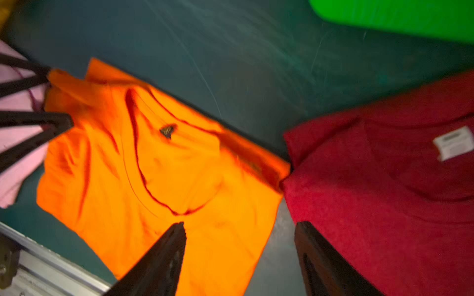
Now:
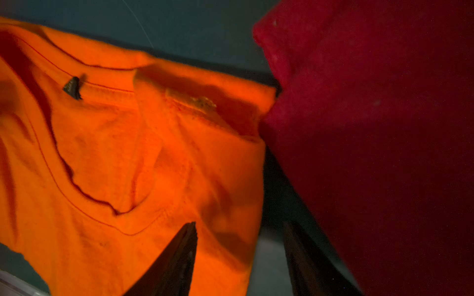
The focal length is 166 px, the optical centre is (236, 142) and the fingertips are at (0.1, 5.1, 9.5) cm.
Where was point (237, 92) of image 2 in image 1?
[270, 162]
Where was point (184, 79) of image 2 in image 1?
[243, 148]
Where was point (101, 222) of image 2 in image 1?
[159, 217]
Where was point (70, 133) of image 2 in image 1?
[150, 154]
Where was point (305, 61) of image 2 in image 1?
[306, 158]
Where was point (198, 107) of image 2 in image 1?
[253, 169]
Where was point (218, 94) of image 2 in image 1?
[260, 161]
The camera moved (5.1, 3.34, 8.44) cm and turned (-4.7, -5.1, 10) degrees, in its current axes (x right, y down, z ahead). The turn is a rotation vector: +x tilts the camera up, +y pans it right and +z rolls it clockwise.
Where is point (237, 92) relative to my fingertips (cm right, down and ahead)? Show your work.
In image 1: (270, 162)
Lens distortion: small, but non-square pixels can throw off triangulation
Depth by eye ≈ 9.4 cm
Right of the camera = (x - centre x) * depth / focal length = (237 - 236) * 9.4 / 166 = 0.1 cm
Down from the camera = (y - centre y) * depth / focal length = (92 - 142) * 9.4 / 166 = -2.8 cm
Offset = (right, down, depth) - fingertips = (0.1, -2.8, 9.4) - (0.1, 5.1, 9.5) = (0.0, -7.9, -0.1) cm
If I closed now, would that point be between the fingertips? no
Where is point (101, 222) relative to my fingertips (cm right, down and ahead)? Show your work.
In image 1: (159, 217)
Lens distortion: small
Without the rotation = (159, 217) rotated by (4.7, 5.1, -10) degrees = (190, 209)
Disparity in x = 190 - 101 = 89 px
Pixels from centre = 190 - 236 = -46 px
Depth = (focal length * move right - pixels from centre * move ahead) / disparity = (166 * 5.1 - (-46) * 8.44) / 89 = (846.6 - (-388.24)) / 89 = 1234.84 / 89 = 13.9 cm
Right of the camera ≈ -11.3 cm
Down from the camera ≈ 6.3 cm
Offset = (right, down, depth) - fingertips = (-11.3, 6.3, 13.9) - (0.1, 5.1, 9.5) = (-11.4, 1.2, 4.4) cm
If I closed now, would that point be between the fingertips? no
